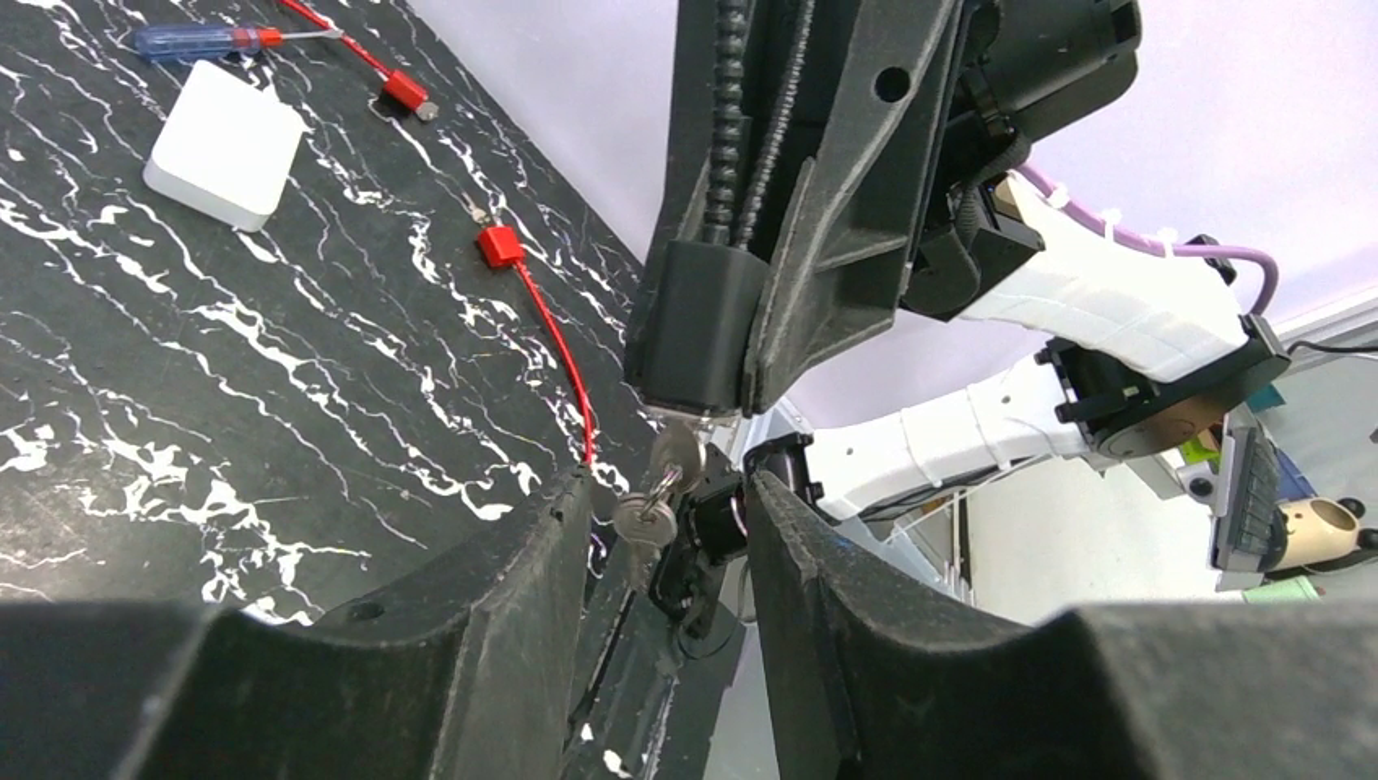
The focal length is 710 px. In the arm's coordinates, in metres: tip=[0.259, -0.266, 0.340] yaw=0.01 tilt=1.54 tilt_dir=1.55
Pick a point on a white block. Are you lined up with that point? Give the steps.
White block: at (221, 155)
Spot straight below the gripper: (664, 480)
Gap right in the image ≈ -0.108 m
Gap up in the image ≈ 0.313 m
Image right, in the arm's axes = (cos(yaw), sin(yaw)) = (cos(0.01), sin(0.01)) = (1.000, 0.010)
Image up, in the arm's axes = (-sin(yaw), cos(yaw)) = (-0.010, 1.000)
Move = gap right × image right + gap up × image up = -0.108 × (1.000, 0.010) + 0.313 × (-0.010, 1.000) = (-0.111, 0.312) m
Goal = tip + move = (0.259, -0.266) + (-0.111, 0.312) = (0.148, 0.046) m
Distance to move = √((-0.111)² + 0.312²) = 0.331 m
Lined up (within 0.02 m)? 0.331 ≥ 0.02, so no
